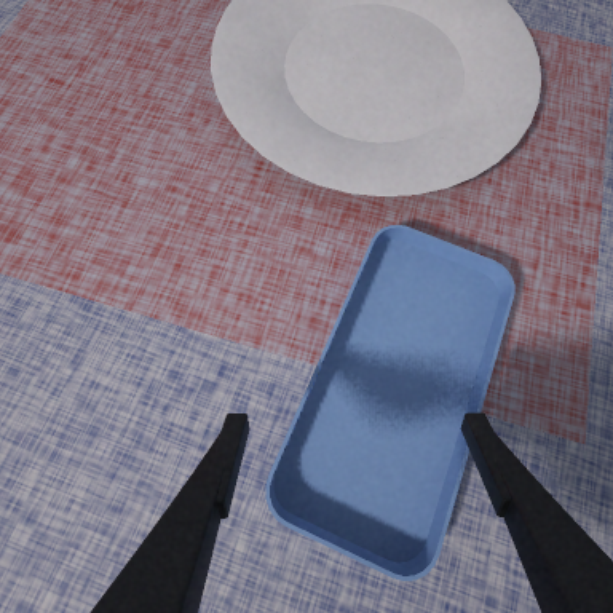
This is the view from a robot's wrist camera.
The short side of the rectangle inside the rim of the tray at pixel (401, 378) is 7.5 centimeters.
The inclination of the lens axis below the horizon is 73°.
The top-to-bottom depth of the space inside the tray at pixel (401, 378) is 1.4 centimeters.
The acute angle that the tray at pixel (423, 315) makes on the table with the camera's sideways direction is 66°.
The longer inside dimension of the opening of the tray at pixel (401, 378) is 15.2 centimeters.
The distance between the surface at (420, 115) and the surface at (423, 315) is 13.3 centimeters.
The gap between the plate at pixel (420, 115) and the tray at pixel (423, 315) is 1.9 centimeters.
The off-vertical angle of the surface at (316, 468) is 90°.
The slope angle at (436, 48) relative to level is 0°.
